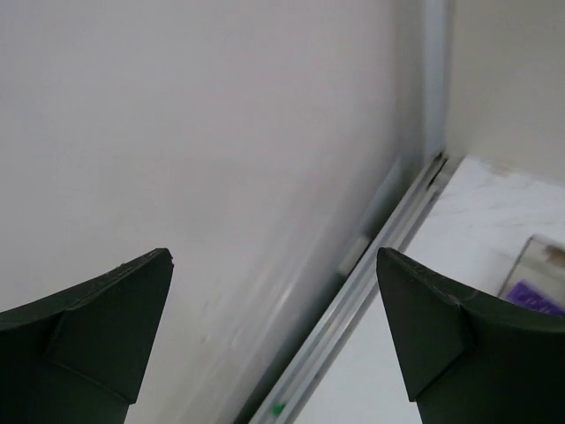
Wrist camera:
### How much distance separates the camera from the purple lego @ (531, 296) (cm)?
42.0 cm.

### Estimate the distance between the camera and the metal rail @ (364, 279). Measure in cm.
52.5 cm.

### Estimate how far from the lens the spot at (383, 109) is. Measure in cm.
50.6 cm.

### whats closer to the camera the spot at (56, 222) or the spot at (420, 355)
The spot at (420, 355).

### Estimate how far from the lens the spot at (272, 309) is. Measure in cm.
48.0 cm.

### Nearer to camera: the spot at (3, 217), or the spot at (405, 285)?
The spot at (405, 285).

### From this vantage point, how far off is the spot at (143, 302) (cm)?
12.3 cm.

